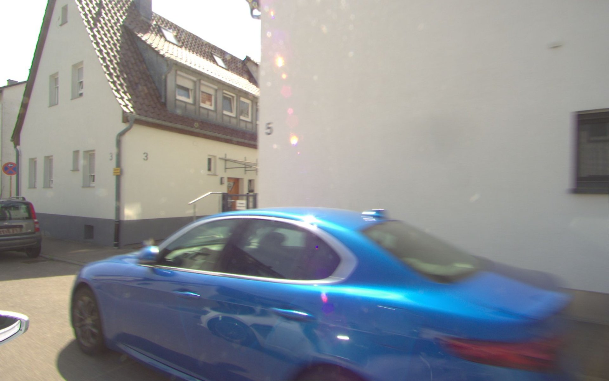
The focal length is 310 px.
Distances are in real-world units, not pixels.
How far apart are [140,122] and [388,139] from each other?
297 inches

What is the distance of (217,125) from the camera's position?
480 inches

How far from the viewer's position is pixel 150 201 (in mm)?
9740

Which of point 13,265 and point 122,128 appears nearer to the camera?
point 13,265

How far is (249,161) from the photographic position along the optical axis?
1365cm

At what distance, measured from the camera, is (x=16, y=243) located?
7376 millimetres

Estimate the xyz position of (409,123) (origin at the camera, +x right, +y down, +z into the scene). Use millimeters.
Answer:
(1681, -1123, 5028)

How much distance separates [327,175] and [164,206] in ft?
21.9

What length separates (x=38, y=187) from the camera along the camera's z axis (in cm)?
1245

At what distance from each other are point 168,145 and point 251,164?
13.5 ft

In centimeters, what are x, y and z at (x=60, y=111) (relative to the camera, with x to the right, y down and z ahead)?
(-904, -301, 1151)

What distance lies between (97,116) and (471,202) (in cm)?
1096

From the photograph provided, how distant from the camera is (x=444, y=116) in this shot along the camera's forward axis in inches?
187

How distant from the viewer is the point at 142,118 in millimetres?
9108

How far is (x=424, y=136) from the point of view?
16.1ft

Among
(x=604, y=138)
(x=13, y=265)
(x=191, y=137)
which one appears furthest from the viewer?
(x=191, y=137)

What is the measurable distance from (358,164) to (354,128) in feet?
2.01

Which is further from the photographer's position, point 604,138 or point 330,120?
point 330,120

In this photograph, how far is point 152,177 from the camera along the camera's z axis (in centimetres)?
980

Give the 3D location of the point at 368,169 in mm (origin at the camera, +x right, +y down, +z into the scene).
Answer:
(1093, -450, 5387)

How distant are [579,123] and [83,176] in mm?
12739

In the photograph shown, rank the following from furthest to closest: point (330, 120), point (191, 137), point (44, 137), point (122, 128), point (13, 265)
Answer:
point (44, 137), point (191, 137), point (122, 128), point (13, 265), point (330, 120)

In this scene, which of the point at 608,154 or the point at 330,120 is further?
the point at 330,120
